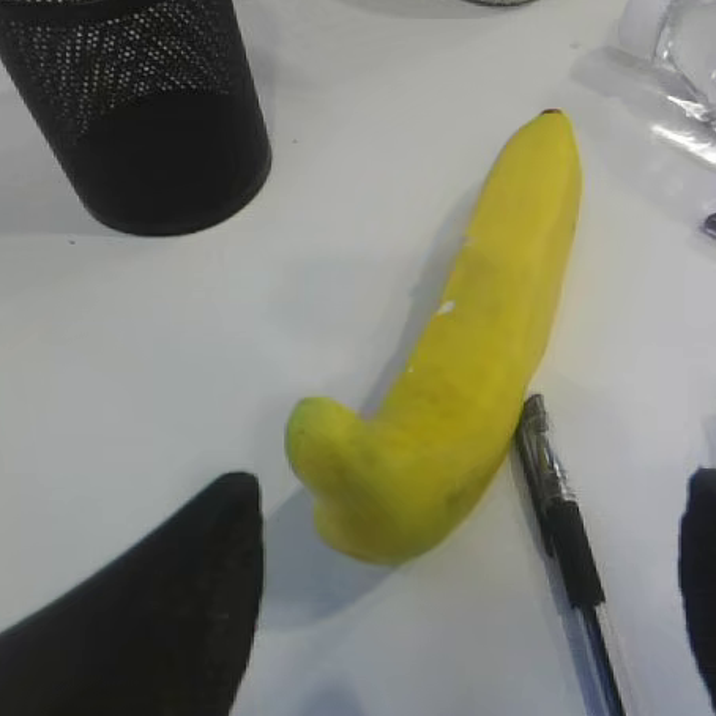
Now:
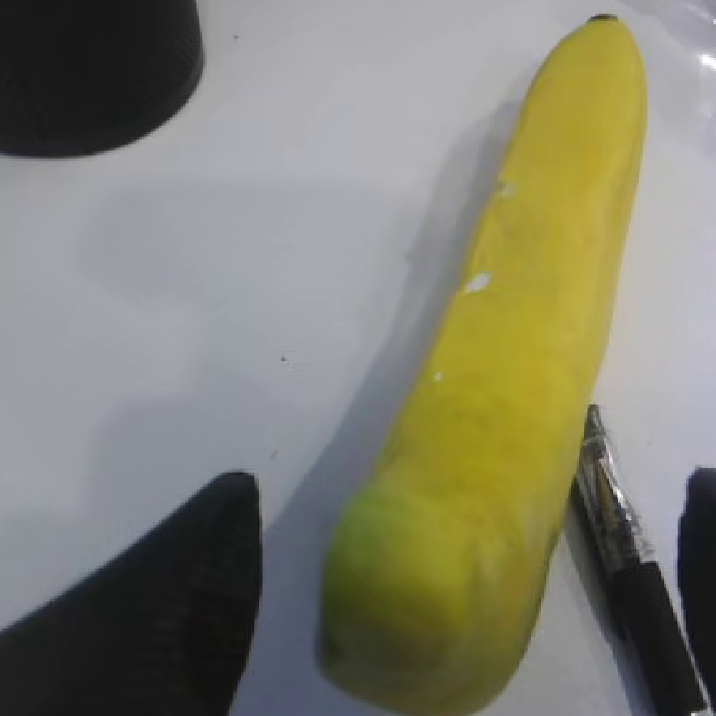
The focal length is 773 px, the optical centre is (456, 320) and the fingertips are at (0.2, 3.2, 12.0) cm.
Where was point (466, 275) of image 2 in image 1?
[439, 302]
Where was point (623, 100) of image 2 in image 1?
[559, 172]
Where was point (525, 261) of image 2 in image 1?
[479, 291]
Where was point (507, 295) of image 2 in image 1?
[464, 315]
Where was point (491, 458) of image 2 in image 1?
[434, 416]
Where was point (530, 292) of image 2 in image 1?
[480, 312]
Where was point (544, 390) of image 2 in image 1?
[482, 376]
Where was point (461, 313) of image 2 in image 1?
[433, 328]
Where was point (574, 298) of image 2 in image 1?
[512, 315]
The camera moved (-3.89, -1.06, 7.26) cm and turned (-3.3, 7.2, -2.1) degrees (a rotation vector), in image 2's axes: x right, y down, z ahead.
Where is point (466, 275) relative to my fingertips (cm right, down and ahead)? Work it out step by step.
In image 1: (439, 302)
Lens distortion: small
Without the rotation = (439, 302) rotated by (3.3, -7.2, 2.1) degrees = (342, 254)
Parallax in x = 342 - 466 = -124 px
Pixels from centre = 342 - 456 = -114 px
Depth = (focal length * move right - pixels from centre * move ahead) / parallax = (773 * (-3.89) - (-114) * 7.26) / (-124) = (-3006.97 - (-827.64)) / (-124) = -2179.33 / (-124) = 17.6 cm
Right of the camera = (x - centre x) * depth / focal length = (466 - 456) * 17.6 / 773 = 0.2 cm
Down from the camera = (y - centre y) * depth / focal length = (275 - 320) * 17.6 / 773 = -1.0 cm
From the fingertips = (right, down, depth) - fingertips = (0.2, -1.0, 17.6) - (0.2, 3.2, 12.0) = (0.0, -4.2, 5.6) cm
Between the fingers? no
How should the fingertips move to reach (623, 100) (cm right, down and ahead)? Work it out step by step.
In image 1: (559, 172)
Lens distortion: small
Without the rotation = (559, 172) rotated by (3.3, -7.2, 2.1) degrees = (468, 129)
Parallax in x = 468 - 623 = -155 px
Pixels from centre = 468 - 456 = 12 px
Depth = (focal length * move right - pixels from centre * move ahead) / parallax = (773 * (-3.89) - 12 * 7.26) / (-155) = (-3006.97 - 87.12) / (-155) = -3094.09 / (-155) = 20.0 cm
Right of the camera = (x - centre x) * depth / focal length = (623 - 456) * 20.0 / 773 = 4.3 cm
Down from the camera = (y - centre y) * depth / focal length = (100 - 320) * 20.0 / 773 = -5.7 cm
From the fingertips = (right, down, depth) - fingertips = (4.3, -5.7, 20.0) - (0.2, 3.2, 12.0) = (4.1, -8.9, 8.0) cm
Between the fingers? no
